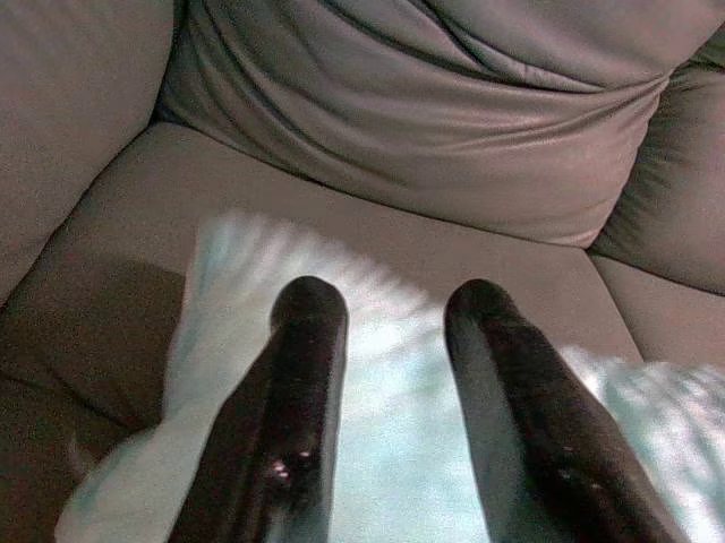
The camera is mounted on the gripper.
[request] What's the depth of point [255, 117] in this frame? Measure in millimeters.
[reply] About 380 millimeters.
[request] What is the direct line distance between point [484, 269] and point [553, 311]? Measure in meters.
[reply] About 0.078 meters.
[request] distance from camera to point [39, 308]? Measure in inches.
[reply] About 10.4 inches.
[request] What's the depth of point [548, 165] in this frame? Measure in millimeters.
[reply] About 438 millimeters.
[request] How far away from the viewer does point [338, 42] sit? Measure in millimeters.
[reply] About 341 millimeters.
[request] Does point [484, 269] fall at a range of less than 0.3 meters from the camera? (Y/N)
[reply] N.
